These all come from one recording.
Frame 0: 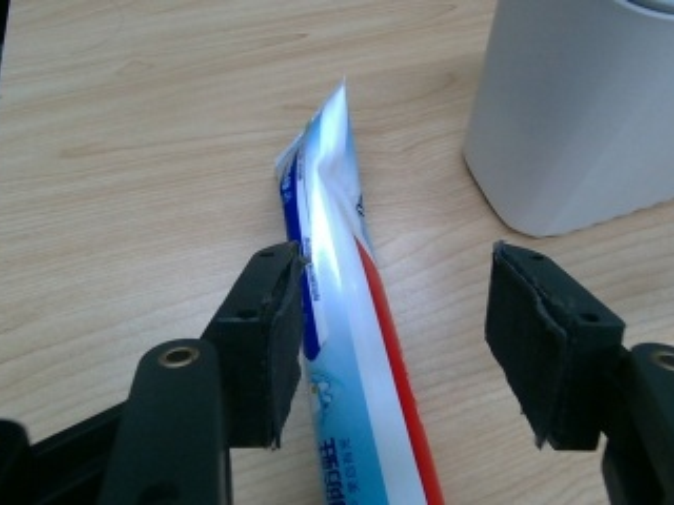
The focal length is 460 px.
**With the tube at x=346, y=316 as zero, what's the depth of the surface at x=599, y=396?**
Approx. -7.3 centimeters.

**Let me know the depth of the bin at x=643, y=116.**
Approx. 13.4 centimeters.

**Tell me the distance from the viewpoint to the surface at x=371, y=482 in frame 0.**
Approx. 12.4 centimeters.

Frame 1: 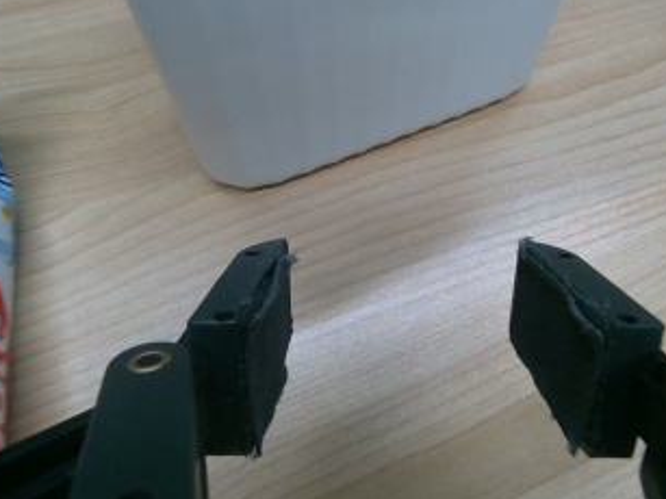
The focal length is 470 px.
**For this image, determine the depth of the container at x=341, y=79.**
Approx. 14.1 centimeters.

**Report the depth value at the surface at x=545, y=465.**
Approx. 12.1 centimeters.

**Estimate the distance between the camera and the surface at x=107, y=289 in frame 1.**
Approx. 15.2 centimeters.

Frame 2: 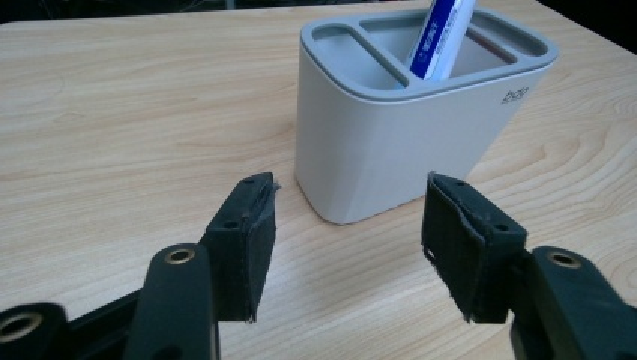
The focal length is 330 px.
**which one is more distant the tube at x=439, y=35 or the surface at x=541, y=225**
The surface at x=541, y=225.

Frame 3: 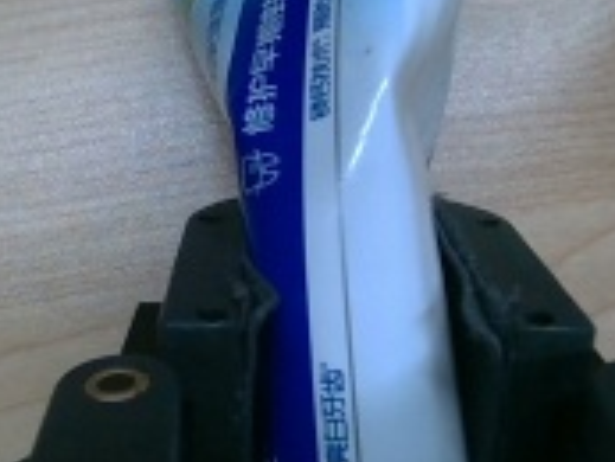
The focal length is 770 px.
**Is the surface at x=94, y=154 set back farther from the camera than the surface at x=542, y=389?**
Yes.

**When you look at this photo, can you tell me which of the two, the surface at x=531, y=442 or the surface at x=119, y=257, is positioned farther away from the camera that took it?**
The surface at x=119, y=257.

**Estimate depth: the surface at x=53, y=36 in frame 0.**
Approx. 28.3 centimeters.

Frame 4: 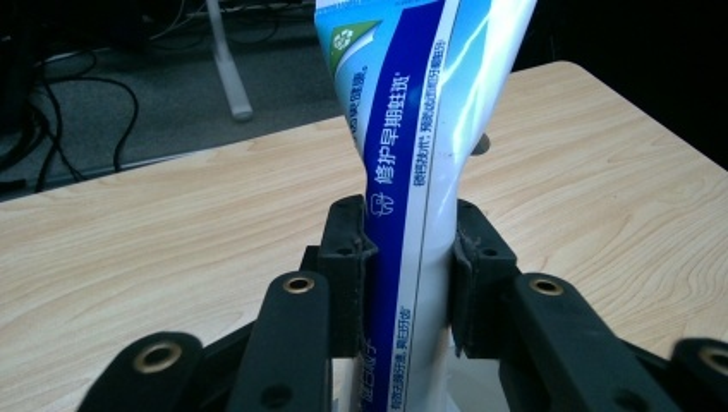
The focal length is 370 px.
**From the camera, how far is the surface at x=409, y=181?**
Approx. 8.1 centimeters.

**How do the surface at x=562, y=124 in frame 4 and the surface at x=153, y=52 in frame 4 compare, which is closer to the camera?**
The surface at x=562, y=124 in frame 4.

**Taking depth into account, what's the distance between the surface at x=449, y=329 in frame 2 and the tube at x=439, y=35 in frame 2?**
Approx. 17.0 centimeters.

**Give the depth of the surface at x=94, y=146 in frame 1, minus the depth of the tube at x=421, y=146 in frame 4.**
10.4 centimeters.

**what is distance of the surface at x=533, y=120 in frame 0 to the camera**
Approx. 15.8 centimeters.

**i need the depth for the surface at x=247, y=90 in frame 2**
Approx. 31.7 centimeters.

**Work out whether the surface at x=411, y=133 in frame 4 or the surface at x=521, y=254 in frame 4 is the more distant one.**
The surface at x=521, y=254 in frame 4.

